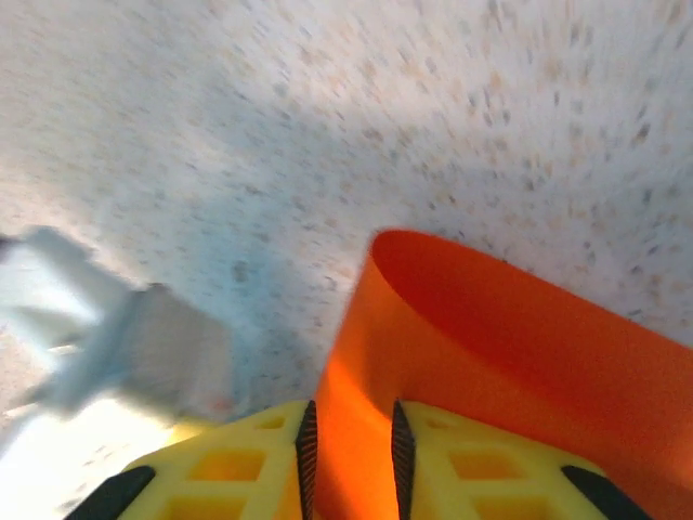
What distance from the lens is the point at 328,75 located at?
141mm

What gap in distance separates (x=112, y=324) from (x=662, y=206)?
0.122m

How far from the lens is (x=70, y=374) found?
82 mm

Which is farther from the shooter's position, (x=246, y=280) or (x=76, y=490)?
(x=246, y=280)

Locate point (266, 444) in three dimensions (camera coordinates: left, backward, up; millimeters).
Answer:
(14, -70, -30)

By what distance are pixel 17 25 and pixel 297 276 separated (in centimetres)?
28.7

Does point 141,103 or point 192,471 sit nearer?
point 192,471

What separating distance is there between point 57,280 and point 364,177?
0.288 ft

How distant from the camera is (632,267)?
0.316 feet

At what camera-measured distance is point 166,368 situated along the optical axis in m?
0.086

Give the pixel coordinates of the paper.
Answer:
[487,325]

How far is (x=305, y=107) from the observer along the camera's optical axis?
0.147 m

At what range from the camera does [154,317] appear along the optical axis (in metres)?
0.095

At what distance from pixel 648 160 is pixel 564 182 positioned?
0.056 ft

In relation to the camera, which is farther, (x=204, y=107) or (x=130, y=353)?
(x=204, y=107)

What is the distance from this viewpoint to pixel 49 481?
0.289 feet

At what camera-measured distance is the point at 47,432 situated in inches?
3.22

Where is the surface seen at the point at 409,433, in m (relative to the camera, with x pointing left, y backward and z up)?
(-0.011, -0.073, -0.029)
